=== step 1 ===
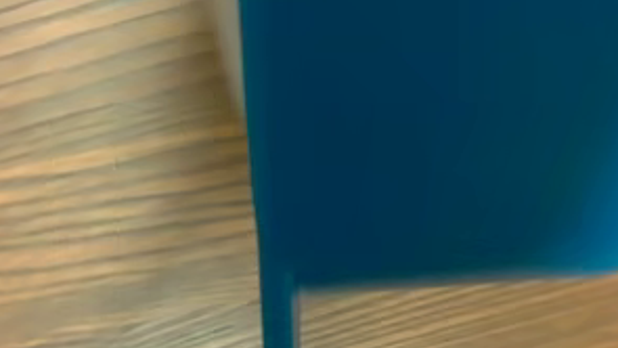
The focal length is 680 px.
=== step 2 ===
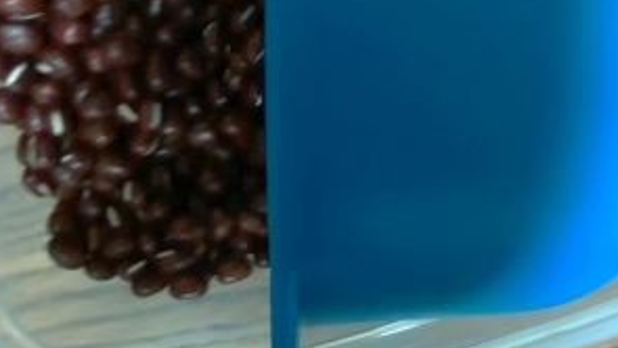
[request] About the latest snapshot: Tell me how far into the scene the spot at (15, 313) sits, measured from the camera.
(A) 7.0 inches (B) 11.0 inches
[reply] (A)
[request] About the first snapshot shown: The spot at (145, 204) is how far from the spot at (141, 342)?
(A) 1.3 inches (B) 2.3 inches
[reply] (B)
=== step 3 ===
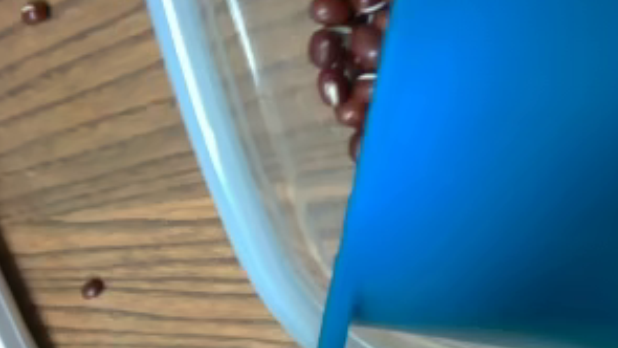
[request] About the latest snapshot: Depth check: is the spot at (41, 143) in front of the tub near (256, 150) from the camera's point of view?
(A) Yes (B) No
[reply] (B)
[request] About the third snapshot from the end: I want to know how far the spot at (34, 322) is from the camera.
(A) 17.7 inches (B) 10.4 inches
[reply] (B)
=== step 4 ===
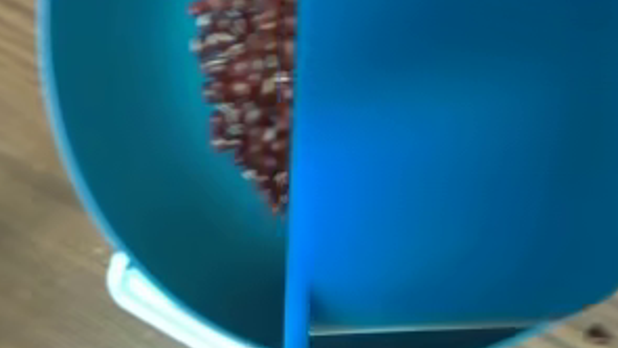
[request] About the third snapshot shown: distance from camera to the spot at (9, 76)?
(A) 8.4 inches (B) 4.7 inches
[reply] (A)
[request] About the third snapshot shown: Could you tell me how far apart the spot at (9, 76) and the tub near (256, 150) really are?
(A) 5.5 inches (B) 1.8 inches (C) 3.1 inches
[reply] (A)
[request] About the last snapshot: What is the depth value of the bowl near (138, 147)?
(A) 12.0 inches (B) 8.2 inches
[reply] (B)
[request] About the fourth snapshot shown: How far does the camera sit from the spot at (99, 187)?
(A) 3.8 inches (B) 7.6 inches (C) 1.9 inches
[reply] (B)
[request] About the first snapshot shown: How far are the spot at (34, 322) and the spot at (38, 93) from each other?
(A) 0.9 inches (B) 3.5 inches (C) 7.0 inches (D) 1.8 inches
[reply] (B)
